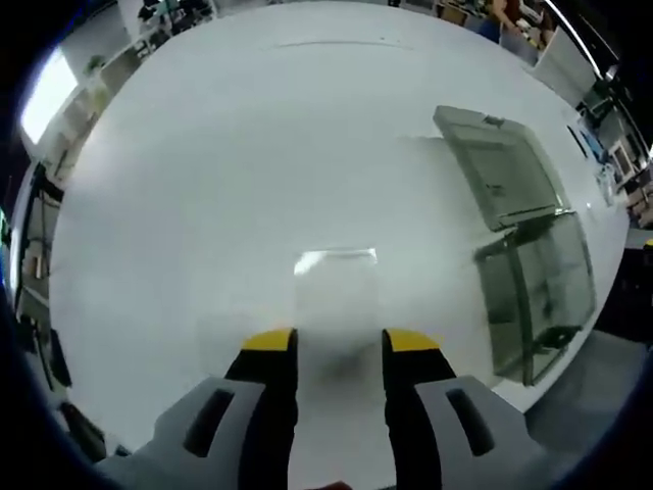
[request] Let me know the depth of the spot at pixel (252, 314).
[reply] about 13 cm
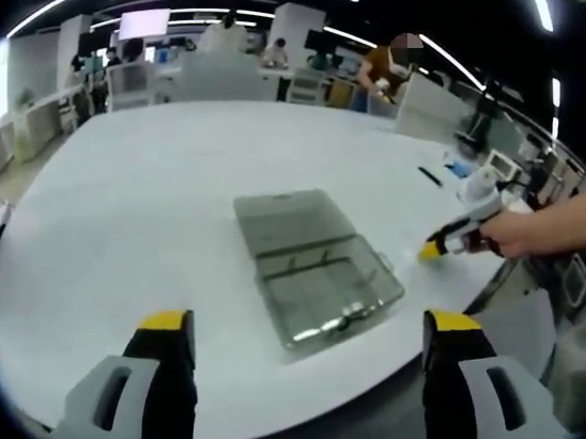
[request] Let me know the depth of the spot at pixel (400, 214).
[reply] about 48 cm
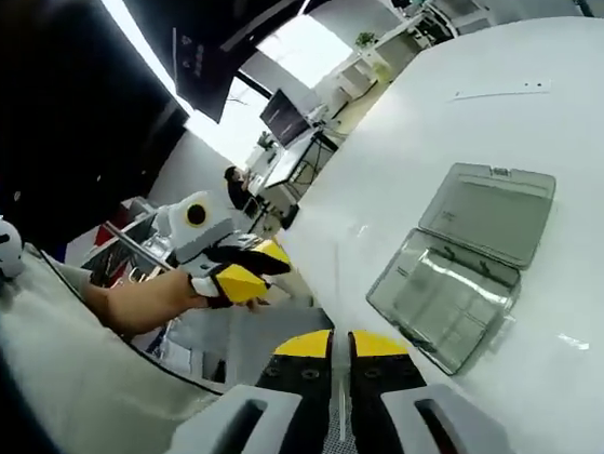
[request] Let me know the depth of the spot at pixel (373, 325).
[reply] about 30 cm
